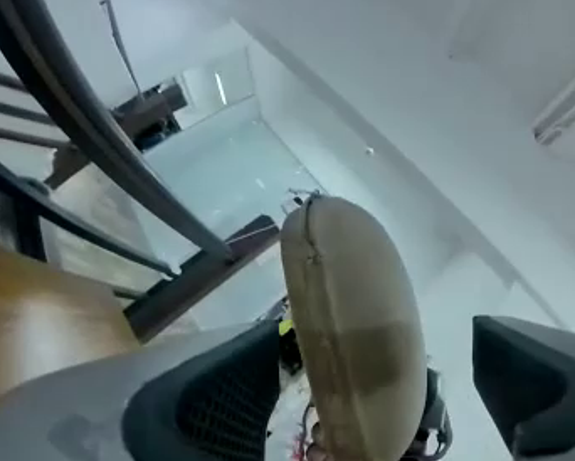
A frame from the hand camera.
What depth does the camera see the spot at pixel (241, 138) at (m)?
3.81 metres
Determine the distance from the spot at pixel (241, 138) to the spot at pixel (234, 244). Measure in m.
2.87 metres
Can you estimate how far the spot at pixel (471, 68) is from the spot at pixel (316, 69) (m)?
1.52 metres
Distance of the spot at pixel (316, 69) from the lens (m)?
1.71 metres
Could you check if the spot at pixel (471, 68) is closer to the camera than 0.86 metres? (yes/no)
no
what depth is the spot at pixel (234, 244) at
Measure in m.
1.36 metres
